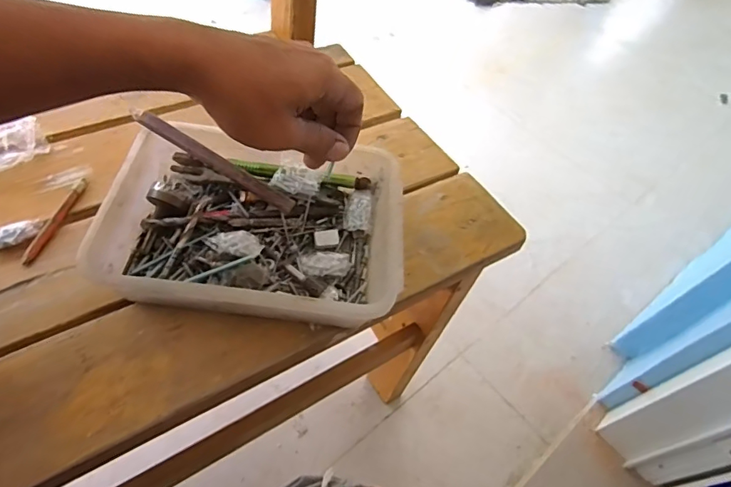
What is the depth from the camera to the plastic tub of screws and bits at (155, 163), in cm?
38.9
